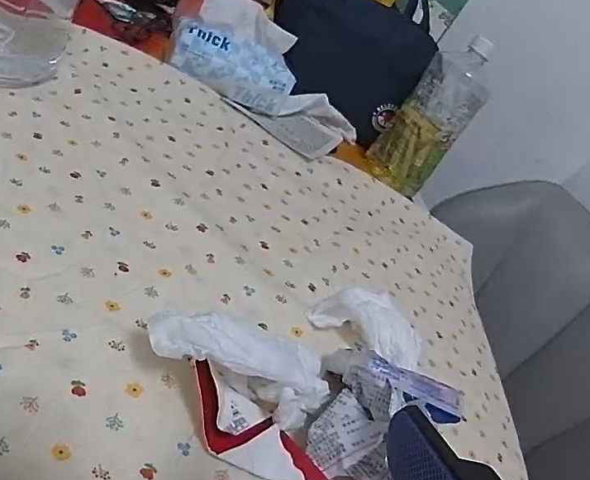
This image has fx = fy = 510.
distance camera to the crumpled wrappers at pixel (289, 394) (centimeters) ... 22.5
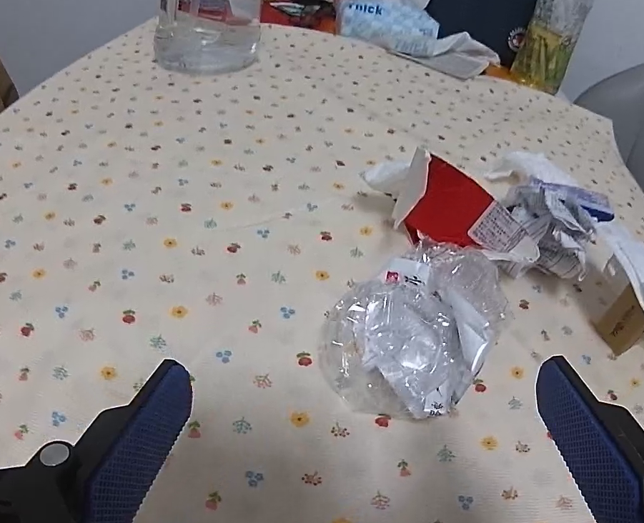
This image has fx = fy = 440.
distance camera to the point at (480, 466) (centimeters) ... 17.2
